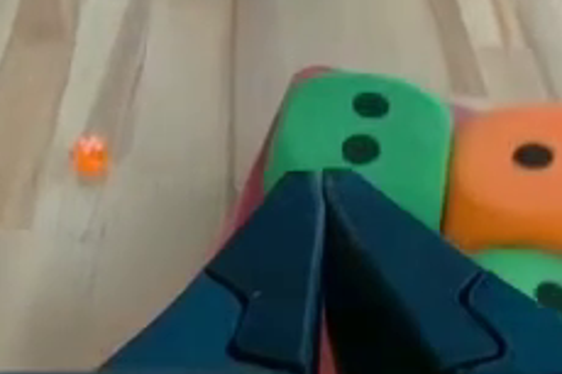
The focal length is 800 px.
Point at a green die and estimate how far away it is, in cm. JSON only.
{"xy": [365, 123], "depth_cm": 35.8}
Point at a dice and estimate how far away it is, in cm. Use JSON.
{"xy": [543, 169], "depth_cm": 34.1}
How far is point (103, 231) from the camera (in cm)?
40.0
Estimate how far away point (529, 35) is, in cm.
56.9
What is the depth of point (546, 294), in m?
0.30
